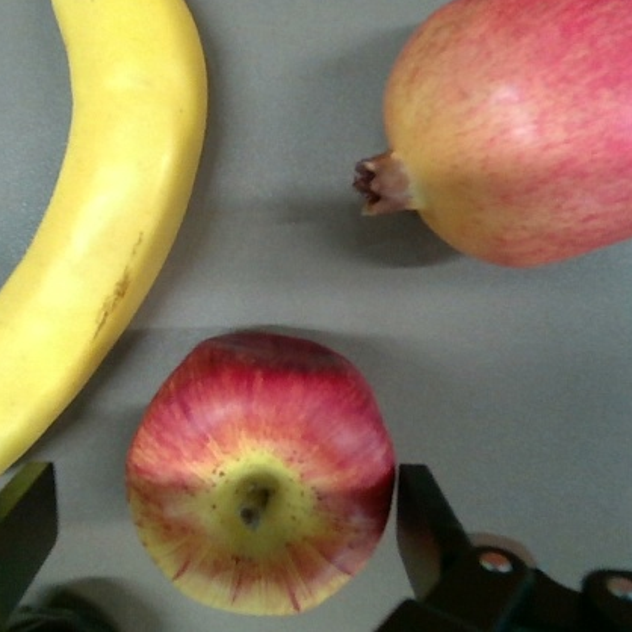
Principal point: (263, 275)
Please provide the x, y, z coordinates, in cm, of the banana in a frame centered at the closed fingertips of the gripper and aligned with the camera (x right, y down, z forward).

(-3.8, -8.4, -0.6)

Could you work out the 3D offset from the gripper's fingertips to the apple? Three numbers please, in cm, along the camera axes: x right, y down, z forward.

(1.0, -1.2, -2.7)

